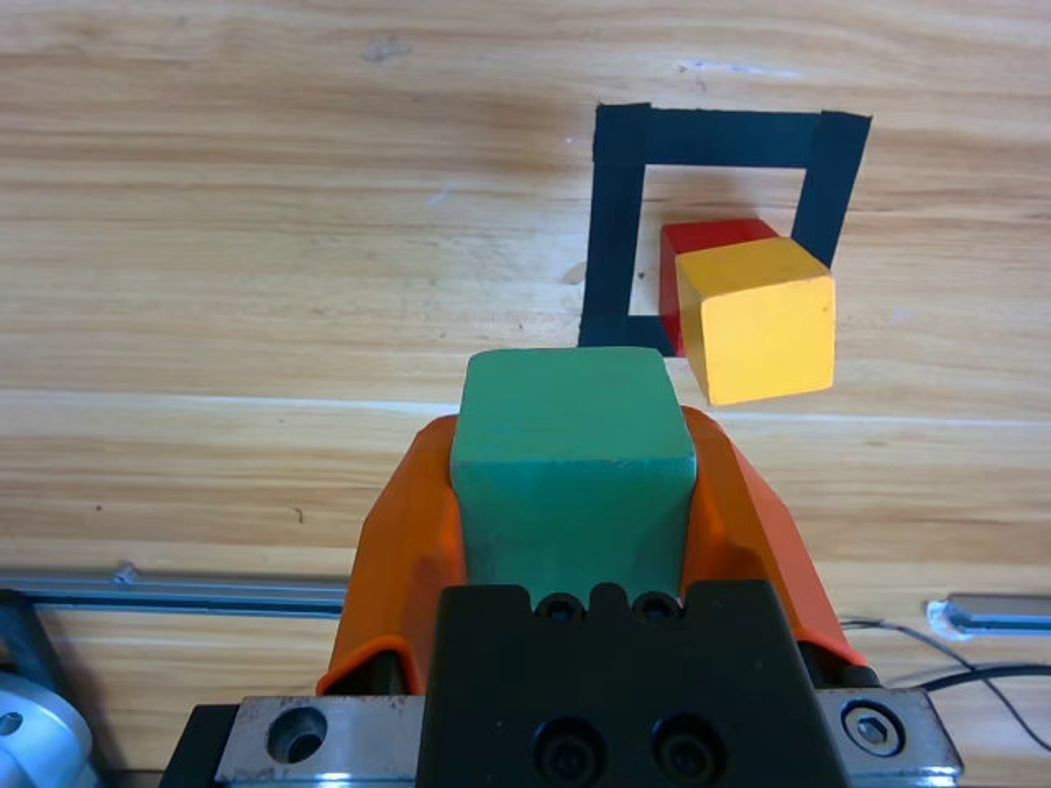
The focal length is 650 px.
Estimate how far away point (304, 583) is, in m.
0.356
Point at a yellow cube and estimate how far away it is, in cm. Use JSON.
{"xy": [757, 299], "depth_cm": 18.9}
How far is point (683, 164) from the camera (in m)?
0.247
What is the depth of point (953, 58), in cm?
22.8
